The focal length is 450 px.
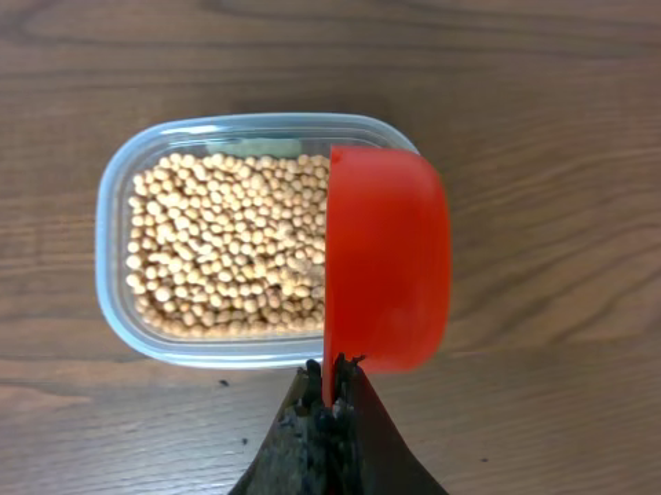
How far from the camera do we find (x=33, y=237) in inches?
10.52

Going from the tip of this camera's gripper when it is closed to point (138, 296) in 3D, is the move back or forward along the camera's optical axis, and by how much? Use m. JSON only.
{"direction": "forward", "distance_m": 0.114}

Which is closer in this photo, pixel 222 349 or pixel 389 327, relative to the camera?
pixel 389 327

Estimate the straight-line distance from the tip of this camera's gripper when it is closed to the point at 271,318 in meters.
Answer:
0.134

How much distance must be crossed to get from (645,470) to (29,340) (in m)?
0.381

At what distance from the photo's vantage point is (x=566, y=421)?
0.916 ft

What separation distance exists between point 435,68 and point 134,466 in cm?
31.7

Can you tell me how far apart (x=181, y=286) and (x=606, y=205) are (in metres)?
0.278

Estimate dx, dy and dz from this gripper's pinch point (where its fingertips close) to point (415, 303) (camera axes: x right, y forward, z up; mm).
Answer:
(21, 1, 22)

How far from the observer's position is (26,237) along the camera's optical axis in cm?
26.7

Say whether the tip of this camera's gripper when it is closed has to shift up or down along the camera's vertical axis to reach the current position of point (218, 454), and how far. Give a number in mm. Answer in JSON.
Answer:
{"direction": "down", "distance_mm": 86}

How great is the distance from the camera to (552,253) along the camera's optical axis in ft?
0.970

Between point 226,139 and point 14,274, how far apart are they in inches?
6.38

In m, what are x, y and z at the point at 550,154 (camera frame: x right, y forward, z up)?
(0.149, 0.306, 0.063)

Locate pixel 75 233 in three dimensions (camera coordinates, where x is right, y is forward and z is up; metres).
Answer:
(-0.158, 0.270, 0.009)

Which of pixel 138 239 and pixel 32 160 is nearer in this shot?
pixel 138 239

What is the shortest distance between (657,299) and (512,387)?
11.6 centimetres

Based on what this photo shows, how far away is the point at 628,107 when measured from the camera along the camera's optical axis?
31.8cm

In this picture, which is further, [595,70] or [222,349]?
[595,70]

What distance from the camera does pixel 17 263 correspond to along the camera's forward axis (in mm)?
264

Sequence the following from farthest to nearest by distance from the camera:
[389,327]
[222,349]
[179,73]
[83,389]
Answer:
[179,73] → [83,389] → [222,349] → [389,327]

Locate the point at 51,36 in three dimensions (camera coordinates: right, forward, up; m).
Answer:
(-0.185, 0.288, 0.141)

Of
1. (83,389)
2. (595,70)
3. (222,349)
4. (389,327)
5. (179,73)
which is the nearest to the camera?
(389,327)

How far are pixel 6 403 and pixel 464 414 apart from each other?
0.890ft

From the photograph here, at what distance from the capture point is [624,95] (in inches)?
12.58

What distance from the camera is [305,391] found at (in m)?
0.081

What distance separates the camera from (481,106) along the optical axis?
1.010 feet
